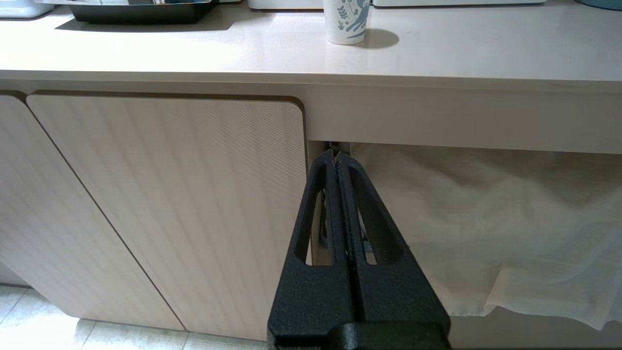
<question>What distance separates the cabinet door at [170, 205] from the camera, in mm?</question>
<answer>598 millimeters</answer>
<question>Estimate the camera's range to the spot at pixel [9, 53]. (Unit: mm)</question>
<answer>488 millimeters</answer>
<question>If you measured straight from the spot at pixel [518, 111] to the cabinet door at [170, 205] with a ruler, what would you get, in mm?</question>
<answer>551 millimeters</answer>
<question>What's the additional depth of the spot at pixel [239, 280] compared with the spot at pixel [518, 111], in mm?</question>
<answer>349 millimeters</answer>
